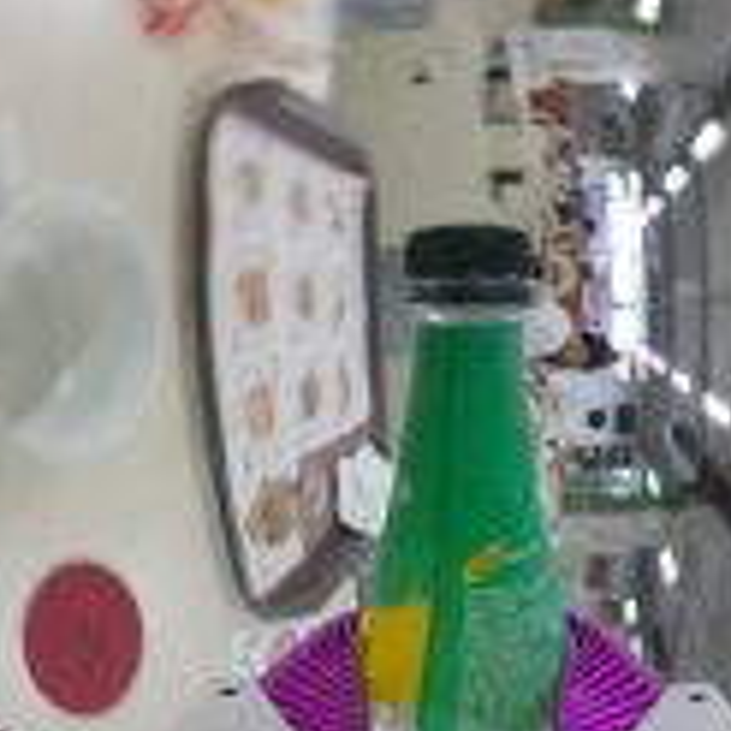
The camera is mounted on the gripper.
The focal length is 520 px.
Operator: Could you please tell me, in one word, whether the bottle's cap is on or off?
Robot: On
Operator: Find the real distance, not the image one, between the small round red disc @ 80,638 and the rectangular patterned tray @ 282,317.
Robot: 28.9 cm.
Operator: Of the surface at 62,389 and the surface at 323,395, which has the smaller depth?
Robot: The surface at 62,389.
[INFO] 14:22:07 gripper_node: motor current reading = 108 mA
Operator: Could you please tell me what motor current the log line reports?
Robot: 108 mA
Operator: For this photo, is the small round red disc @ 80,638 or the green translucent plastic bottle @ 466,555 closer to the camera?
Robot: The green translucent plastic bottle.
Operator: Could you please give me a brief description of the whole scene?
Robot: The view appears turned on its side and shows a pale table in what looks like a large, busy dining area with rows of ceiling lights. A green bottle is between the gripper's purple fingers, with a printed tray, a whitish translucent bowl-like container and a round red object nearby. People can be seen blurred in the background.
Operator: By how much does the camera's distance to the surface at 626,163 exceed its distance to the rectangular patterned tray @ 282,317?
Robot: 554.8 cm.
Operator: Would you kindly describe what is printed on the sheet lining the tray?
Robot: The white sheet has a grid of small pictures that look like food items.
